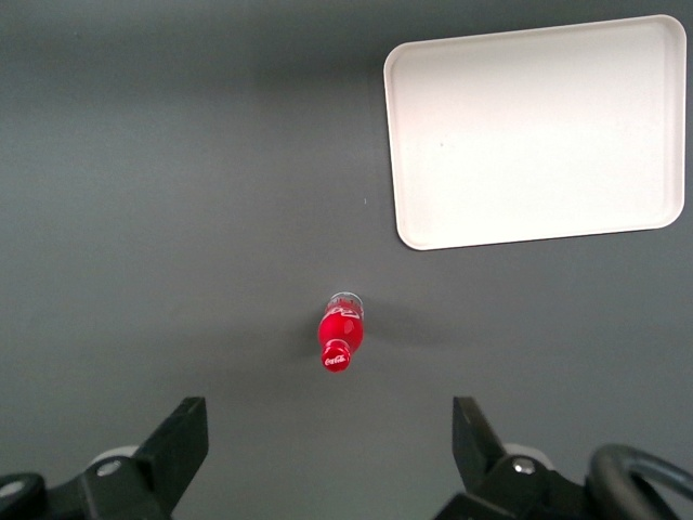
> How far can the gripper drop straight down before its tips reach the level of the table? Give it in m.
0.426 meters
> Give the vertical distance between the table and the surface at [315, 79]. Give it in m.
0.000 meters
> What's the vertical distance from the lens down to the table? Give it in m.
0.572 meters
